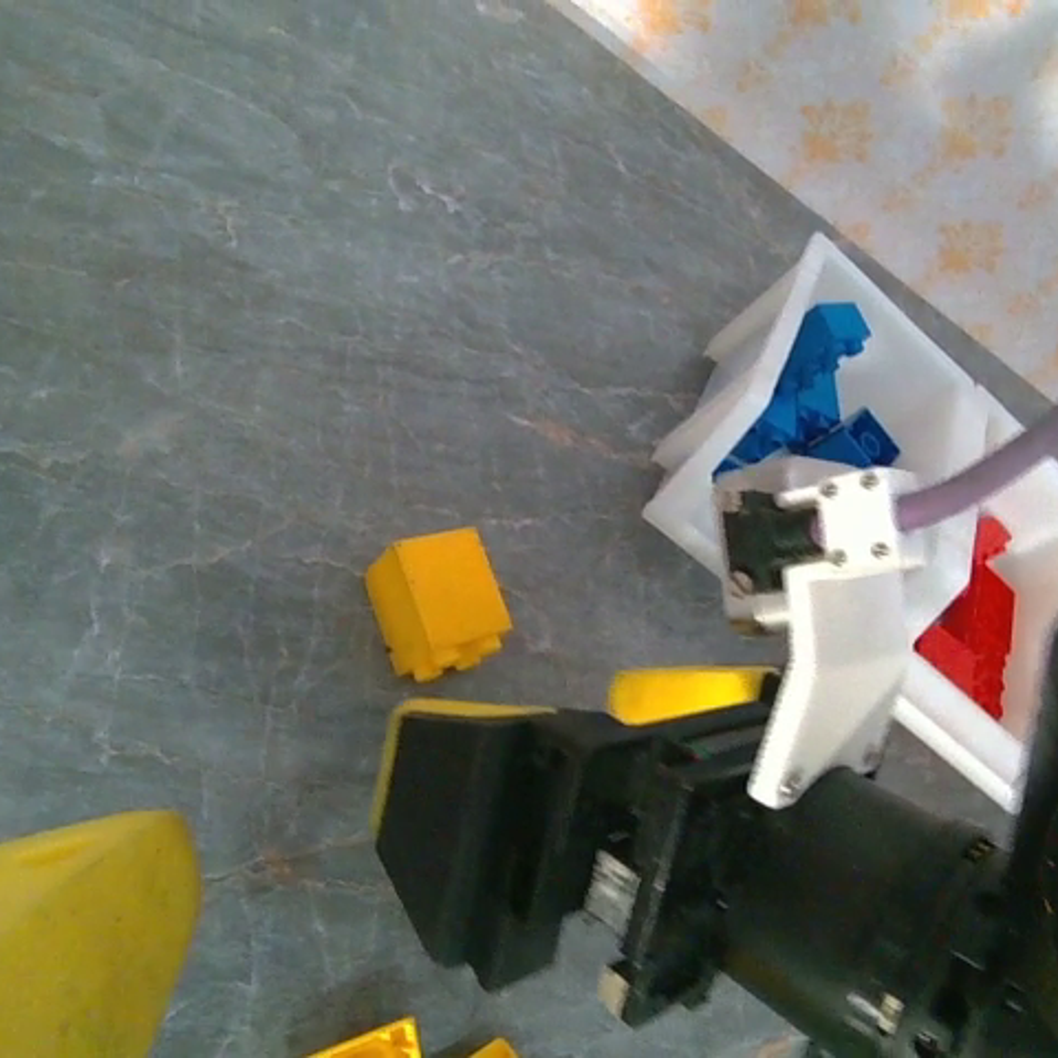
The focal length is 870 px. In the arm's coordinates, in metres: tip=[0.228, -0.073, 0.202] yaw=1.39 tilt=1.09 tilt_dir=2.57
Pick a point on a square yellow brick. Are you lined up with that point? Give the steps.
Square yellow brick: pixel (435, 596)
Spot straight below the gripper: (208, 951)
Gap right in the picture: about 0.043 m
Gap up in the picture: about 0.104 m
Picture right, in the arm's axes = (cos(yaw), sin(yaw)) = (cos(1.39), sin(1.39)) = (0.180, 0.984)
Picture up, in the arm's axes = (-sin(yaw), cos(yaw)) = (-0.984, 0.180)
Move = gap right * picture right + gap up * picture up = 0.043 * (0.180, 0.984) + 0.104 * (-0.984, 0.180) = (-0.095, 0.061) m
Target = tip + move = (0.228, -0.073) + (-0.095, 0.061) = (0.133, -0.012) m
Length of the move = sqrt((-0.095)^2 + 0.061^2) = 0.113 m
Lined up (within 0.02 m)? 0.113 >= 0.02, so no
